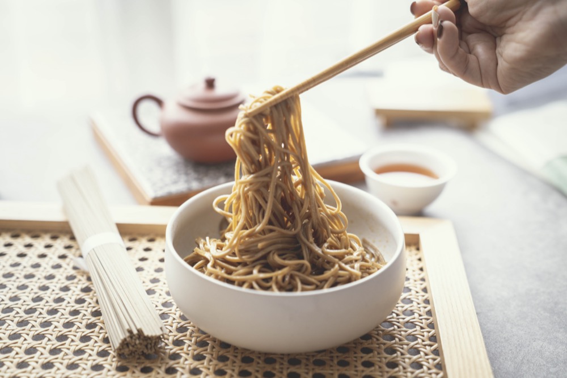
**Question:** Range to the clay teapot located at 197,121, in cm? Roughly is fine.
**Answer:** About 83 cm

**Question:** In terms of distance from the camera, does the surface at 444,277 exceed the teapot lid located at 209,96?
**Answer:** No

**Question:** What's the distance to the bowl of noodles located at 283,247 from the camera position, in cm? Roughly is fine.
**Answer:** About 64 cm

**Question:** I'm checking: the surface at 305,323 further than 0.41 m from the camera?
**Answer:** Yes

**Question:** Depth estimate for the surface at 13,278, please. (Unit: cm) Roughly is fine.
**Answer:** About 68 cm

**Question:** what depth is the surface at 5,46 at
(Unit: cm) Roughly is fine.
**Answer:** About 105 cm

